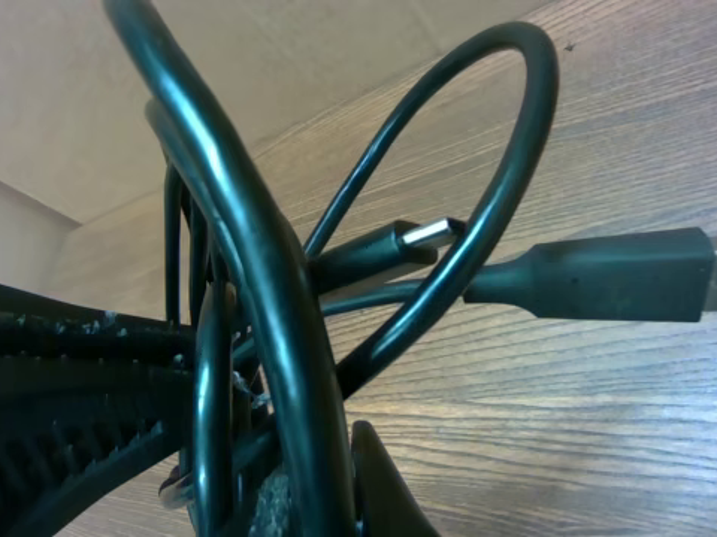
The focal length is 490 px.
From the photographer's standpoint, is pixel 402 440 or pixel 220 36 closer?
pixel 402 440

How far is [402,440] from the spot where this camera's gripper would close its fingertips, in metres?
0.290

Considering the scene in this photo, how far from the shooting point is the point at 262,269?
62mm

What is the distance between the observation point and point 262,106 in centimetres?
62.1

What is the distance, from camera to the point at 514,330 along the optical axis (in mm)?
352

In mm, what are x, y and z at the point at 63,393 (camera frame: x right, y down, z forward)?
(-53, 22, 85)

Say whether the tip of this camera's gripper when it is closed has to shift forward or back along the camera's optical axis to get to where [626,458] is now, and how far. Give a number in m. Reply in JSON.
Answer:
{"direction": "forward", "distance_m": 0.186}

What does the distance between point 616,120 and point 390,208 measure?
20.3cm

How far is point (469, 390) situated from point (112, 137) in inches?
25.18

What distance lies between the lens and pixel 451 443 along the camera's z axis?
343 millimetres

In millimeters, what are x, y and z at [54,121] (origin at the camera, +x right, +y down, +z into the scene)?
(-445, -216, 690)

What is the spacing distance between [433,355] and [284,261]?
0.333 metres

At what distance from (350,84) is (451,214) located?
0.244 meters

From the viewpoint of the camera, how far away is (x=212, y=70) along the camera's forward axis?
0.575m

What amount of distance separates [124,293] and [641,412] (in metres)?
0.688

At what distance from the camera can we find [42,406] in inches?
3.23

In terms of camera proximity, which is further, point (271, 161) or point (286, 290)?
point (271, 161)

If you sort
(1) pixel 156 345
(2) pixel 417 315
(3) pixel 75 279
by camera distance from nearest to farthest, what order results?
1. (2) pixel 417 315
2. (1) pixel 156 345
3. (3) pixel 75 279

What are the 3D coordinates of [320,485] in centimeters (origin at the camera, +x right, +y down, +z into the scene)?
(-0.5, 2.7, 6.1)

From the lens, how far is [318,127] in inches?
24.00

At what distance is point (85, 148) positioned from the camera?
74.1cm

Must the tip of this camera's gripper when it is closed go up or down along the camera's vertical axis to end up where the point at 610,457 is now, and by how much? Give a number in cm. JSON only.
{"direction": "down", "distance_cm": 7.6}

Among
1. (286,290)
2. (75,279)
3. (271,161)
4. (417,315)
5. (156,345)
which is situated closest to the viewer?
(286,290)

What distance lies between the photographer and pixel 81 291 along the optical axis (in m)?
0.832

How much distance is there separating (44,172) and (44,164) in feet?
0.097

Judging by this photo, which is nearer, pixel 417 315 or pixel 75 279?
pixel 417 315

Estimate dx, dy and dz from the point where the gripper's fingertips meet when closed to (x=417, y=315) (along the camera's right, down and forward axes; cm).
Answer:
(1.3, -2.6, -1.0)
